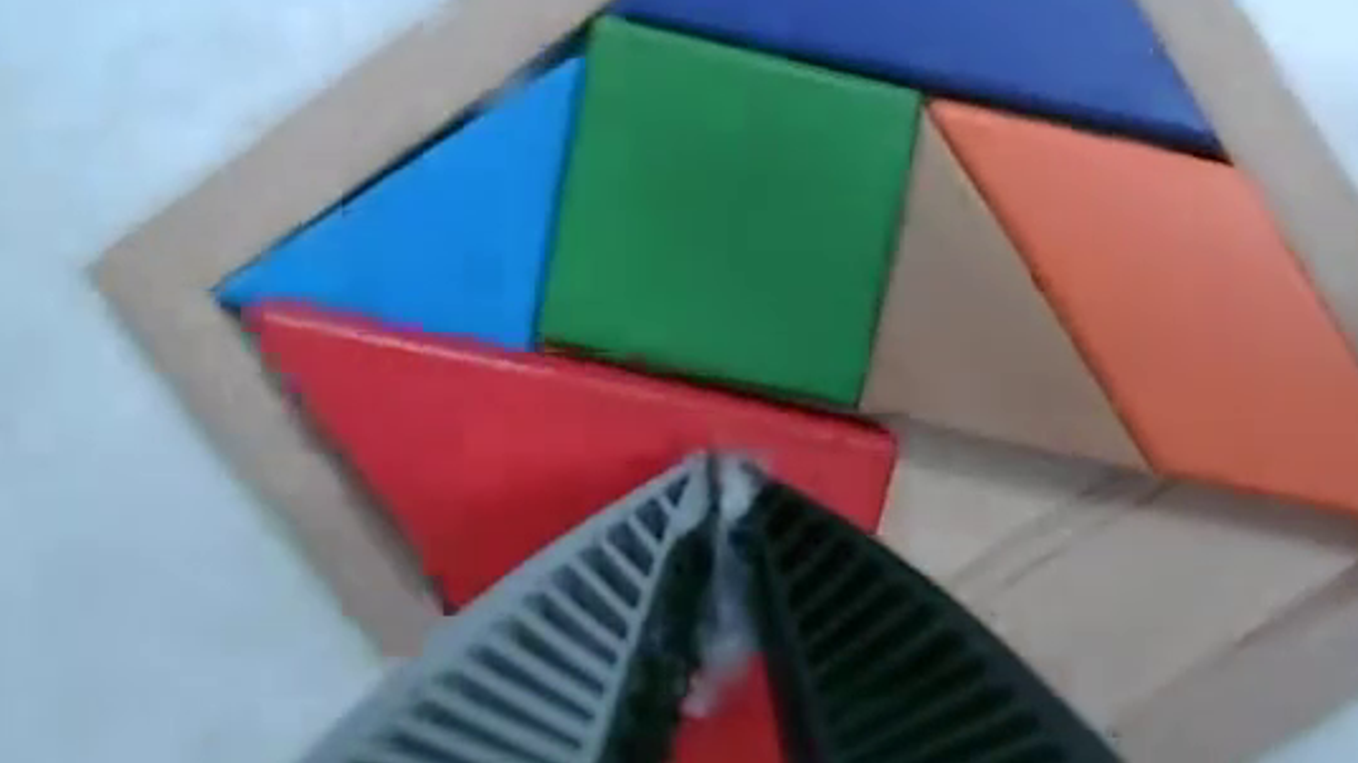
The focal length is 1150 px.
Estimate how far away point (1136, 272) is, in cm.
11.7
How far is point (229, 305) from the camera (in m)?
0.12
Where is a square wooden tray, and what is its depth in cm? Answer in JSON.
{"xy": [1237, 128], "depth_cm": 11.5}
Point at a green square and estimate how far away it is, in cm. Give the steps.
Pixel: (730, 216)
Edges: (563, 179), (895, 250)
Size in pixels = sqrt((895 - 563)^2 + (250 - 179)^2) = 340 px
Real size ≈ 3.4 cm
Depth = focal length * real size / size in pixels = 1150 * 3.4 / 340 = 11.5 cm
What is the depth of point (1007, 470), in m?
0.12
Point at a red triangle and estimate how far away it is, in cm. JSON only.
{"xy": [523, 447], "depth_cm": 12.1}
